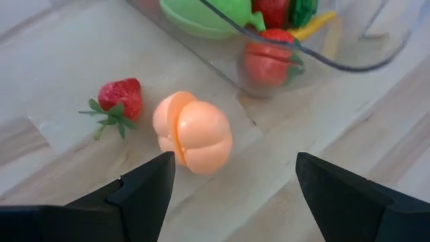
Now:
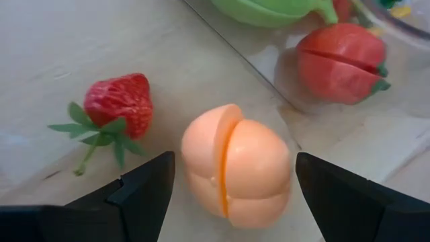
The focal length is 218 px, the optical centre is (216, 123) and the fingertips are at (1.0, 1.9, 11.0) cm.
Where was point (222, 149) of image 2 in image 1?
[174, 119]
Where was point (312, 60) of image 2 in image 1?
[251, 58]
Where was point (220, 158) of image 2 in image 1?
[173, 125]
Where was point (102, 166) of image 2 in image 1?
[112, 140]
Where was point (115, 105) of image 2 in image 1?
[116, 96]
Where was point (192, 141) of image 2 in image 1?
[157, 116]
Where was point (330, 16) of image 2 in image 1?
[260, 26]
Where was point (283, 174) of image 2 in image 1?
[219, 130]
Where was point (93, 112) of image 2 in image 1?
[103, 101]
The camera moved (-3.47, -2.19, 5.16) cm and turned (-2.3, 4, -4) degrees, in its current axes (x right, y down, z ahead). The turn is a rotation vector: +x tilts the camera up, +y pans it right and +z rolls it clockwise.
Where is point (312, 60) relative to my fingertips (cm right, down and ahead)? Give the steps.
Match in image 1: (251, 58)
Lens distortion: small
Without the rotation = (251, 58) rotated by (2.3, -4, 4) degrees = (241, 51)
Shift in x = 241 - 312 = -71 px
Pixels from centre = 241 - 216 = 25 px
Depth = (focal length * move right - pixels from centre * move ahead) / shift = (218 * (-3.47) - 25 * 5.16) / (-71) = (-756.46 - 129) / (-71) = -885.46 / (-71) = 12.5 cm
Right of the camera = (x - centre x) * depth / focal length = (312 - 216) * 12.5 / 218 = 5.5 cm
Down from the camera = (y - centre y) * depth / focal length = (60 - 123) * 12.5 / 218 = -3.6 cm
Offset = (right, down, depth) - fingertips = (5.5, -3.6, 12.5) - (1.0, 1.9, 11.0) = (4.5, -5.5, 1.5) cm
Between the fingers? no
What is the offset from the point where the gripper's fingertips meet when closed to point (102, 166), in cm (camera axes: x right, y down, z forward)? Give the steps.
Match in image 1: (112, 140)
Lens distortion: small
Without the rotation = (112, 140) rotated by (2.3, -4, 4) degrees = (92, 124)
Shift in y = 124 - 166 = -42 px
Pixels from centre = 124 - 123 = 1 px
Depth = (focal length * move down - pixels from centre * move ahead) / shift = (218 * (-2.19) - 1 * 5.16) / (-42) = (-477.42 - 5.16) / (-42) = -482.58 / (-42) = 11.5 cm
Right of the camera = (x - centre x) * depth / focal length = (102 - 216) * 11.5 / 218 = -6.0 cm
Down from the camera = (y - centre y) * depth / focal length = (166 - 123) * 11.5 / 218 = 2.3 cm
Offset = (right, down, depth) - fingertips = (-6.0, 2.3, 11.5) - (1.0, 1.9, 11.0) = (-7.0, 0.4, 0.5) cm
Between the fingers? no
